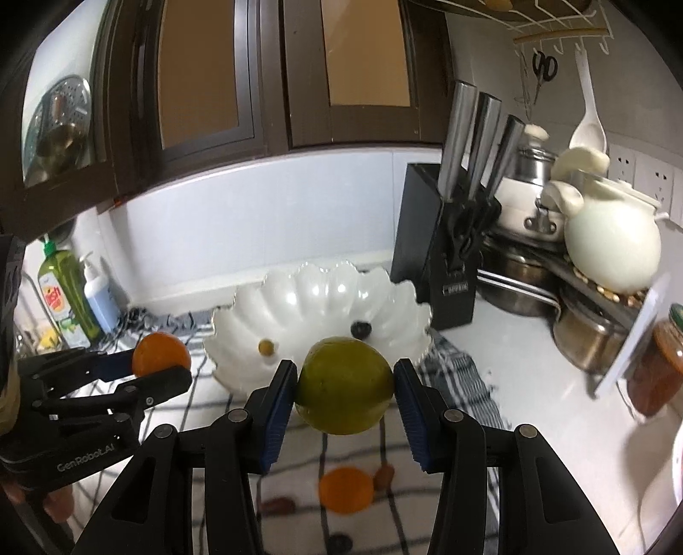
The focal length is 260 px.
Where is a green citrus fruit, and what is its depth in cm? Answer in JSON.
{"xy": [345, 390], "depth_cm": 10.5}
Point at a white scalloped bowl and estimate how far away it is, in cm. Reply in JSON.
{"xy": [299, 309], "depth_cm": 42.1}
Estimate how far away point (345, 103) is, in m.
0.412
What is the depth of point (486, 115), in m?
0.188
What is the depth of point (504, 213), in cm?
34.9
